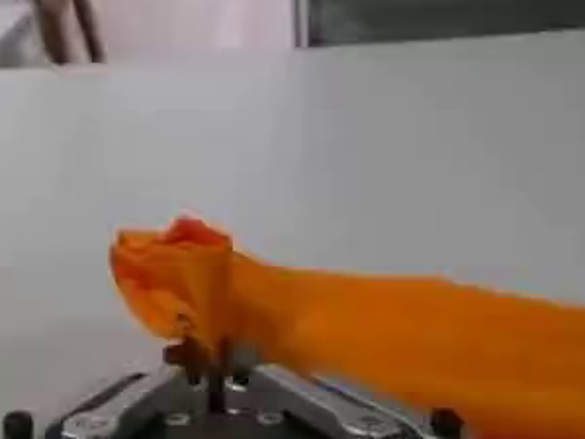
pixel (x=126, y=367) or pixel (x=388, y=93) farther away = pixel (x=388, y=93)
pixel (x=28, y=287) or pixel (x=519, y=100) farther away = pixel (x=519, y=100)
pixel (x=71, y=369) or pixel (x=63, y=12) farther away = pixel (x=63, y=12)
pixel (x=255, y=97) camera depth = 19.9 inches
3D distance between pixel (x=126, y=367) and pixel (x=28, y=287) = 3.3 inches
